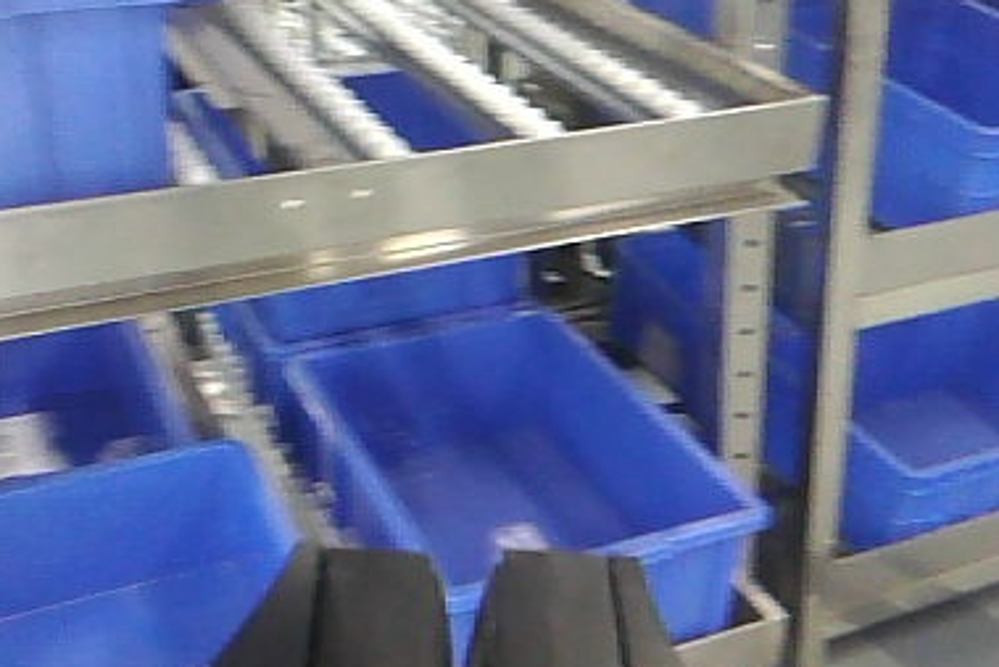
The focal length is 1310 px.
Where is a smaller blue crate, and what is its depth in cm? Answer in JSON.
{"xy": [473, 438], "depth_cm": 160.0}
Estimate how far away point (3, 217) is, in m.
0.91
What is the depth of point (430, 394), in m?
1.56
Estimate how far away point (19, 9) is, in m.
0.86
